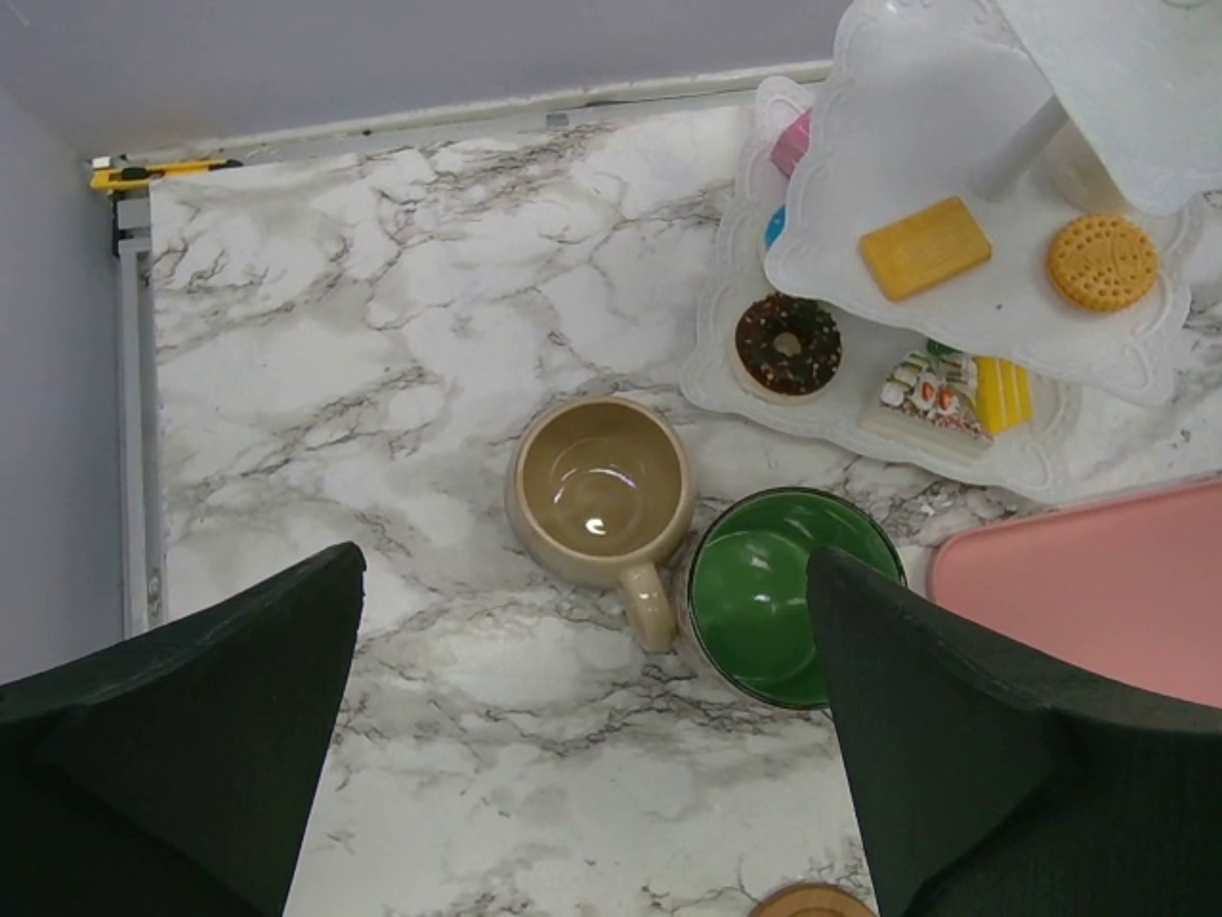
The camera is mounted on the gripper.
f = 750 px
Q1. Does the orange cookie measure wider than 2.8 centimetres across?
A1. Yes

Q2. Of the chocolate donut and the orange cookie, which has the smaller depth?
A2. The orange cookie

Q3. The cake slice or the yellow bar: which one is nearer the camera?
A3. The yellow bar

Q4. Tell me the distance from the viewpoint to the beige mug. A rough figure will do. Say it as you would aloud.
A4. Forty-four centimetres

